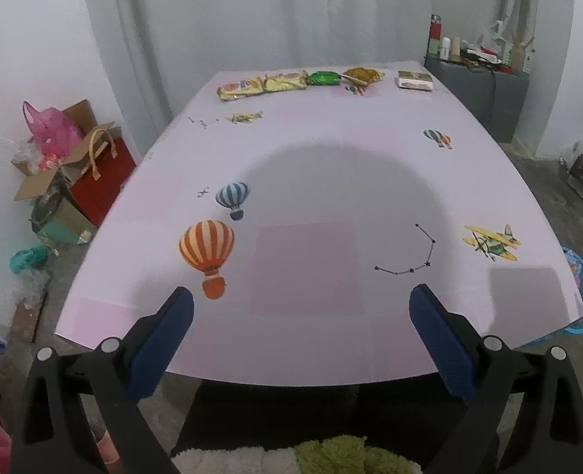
What distance separates the plane located at <492, 240> from the point at <159, 78> in cm? A rough figure will do. Say it as you would aloud.
Answer:
one hundred thirty-five centimetres
Where in the image can you see a small box?
Answer:
<414, 79>
From the camera, how far is the point at <257, 246> in cm? A rough figure will do. Say it as you would aloud.
Answer:
twenty-six centimetres
How far off is the pink table located at <301, 164> from whoever took this picture in cm? A rough figure will do. Say it as you would aloud.
Answer:
thirty-three centimetres
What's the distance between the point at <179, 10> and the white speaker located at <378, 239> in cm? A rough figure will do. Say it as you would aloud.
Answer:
not in this picture
